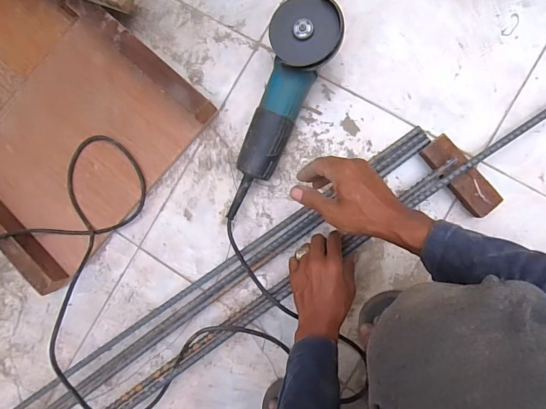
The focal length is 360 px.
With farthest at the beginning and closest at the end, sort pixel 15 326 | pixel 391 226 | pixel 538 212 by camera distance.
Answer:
pixel 15 326 → pixel 538 212 → pixel 391 226

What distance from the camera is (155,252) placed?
635 mm

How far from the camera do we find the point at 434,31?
1.755ft

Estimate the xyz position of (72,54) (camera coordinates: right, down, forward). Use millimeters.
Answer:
(-349, -266, 646)

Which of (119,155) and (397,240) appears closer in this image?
(397,240)

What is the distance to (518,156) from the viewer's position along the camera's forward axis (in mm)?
515

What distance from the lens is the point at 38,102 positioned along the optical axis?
664 millimetres

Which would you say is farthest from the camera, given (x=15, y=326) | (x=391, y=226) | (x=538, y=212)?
(x=15, y=326)

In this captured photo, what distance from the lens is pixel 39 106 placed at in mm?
663

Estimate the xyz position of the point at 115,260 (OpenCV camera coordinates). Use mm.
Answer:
(-267, 93, 654)

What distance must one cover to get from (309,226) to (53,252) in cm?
43.9

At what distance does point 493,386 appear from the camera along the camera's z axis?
0.162m

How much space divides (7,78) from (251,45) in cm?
45.3

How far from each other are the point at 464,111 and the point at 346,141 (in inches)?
7.34

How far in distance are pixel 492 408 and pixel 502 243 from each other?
0.216 m

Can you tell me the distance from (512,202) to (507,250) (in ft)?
0.815

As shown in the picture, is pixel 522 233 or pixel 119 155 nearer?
pixel 522 233

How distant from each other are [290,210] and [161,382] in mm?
318

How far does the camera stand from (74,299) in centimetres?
66.7

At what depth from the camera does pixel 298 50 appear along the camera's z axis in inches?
19.55

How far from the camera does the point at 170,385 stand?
62.5 cm

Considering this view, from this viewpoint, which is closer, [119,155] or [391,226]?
[391,226]

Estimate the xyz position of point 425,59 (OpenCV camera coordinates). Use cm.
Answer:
(24.0, -22.9, 53.9)
